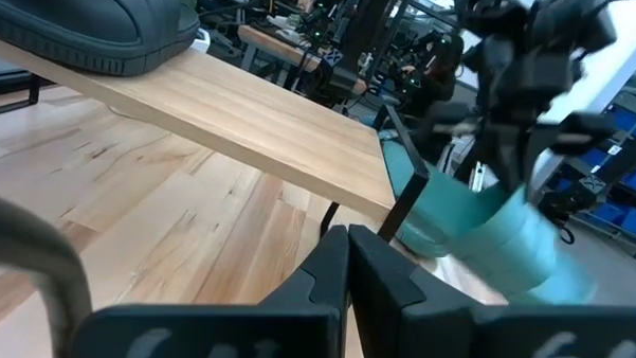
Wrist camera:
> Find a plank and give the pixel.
(264, 111)
